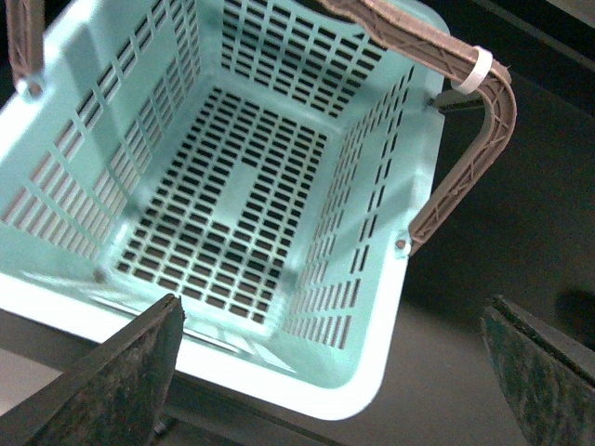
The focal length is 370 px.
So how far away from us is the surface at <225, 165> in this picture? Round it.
Looks like 46 centimetres.
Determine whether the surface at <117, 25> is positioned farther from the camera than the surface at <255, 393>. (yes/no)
yes
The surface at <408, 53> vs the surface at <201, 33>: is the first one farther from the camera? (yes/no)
no
